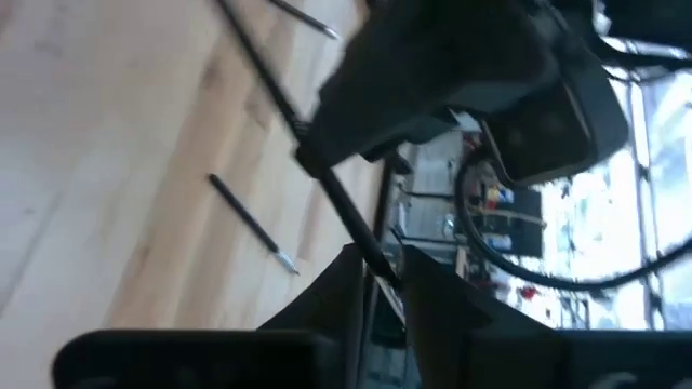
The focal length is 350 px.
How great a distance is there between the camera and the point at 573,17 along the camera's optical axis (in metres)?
0.124

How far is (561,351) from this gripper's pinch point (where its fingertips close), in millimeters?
73

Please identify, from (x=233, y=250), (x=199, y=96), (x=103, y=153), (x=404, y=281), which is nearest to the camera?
(x=404, y=281)

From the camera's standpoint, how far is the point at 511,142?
0.149 metres

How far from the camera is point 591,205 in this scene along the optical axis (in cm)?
295.9

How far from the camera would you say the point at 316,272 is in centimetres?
41.0

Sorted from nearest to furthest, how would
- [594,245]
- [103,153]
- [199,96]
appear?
[103,153], [199,96], [594,245]

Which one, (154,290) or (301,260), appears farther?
(301,260)

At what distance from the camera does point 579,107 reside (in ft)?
0.416

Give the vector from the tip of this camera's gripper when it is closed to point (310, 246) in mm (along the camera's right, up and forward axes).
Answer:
(-51, -38, 284)

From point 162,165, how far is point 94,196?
0.042m

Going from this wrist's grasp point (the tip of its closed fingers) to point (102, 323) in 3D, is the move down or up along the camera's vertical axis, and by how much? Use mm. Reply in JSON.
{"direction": "down", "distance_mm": 46}

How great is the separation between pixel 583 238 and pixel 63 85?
3.485 m

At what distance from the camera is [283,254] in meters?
0.339

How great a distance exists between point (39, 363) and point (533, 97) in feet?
0.775

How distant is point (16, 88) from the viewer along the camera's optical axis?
0.140 metres

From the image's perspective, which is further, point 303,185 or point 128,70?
point 303,185

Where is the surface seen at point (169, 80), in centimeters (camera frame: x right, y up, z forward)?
(-10.5, 6.8, 20.6)

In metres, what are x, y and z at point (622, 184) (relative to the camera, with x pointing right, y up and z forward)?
(2.338, 0.103, 2.955)

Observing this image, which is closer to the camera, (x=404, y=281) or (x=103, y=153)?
(x=404, y=281)

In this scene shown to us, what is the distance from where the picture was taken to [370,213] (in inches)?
23.19

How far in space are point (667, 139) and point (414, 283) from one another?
12.734 ft

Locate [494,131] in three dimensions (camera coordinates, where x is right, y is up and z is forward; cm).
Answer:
(6.4, 2.8, 15.3)

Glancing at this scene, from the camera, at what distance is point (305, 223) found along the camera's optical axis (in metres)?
0.377

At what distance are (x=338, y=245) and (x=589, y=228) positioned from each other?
319.7 centimetres

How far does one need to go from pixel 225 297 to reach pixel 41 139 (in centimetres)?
15.8

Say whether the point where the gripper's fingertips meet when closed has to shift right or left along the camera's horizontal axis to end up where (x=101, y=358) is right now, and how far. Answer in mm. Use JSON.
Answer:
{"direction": "left", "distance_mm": 36}
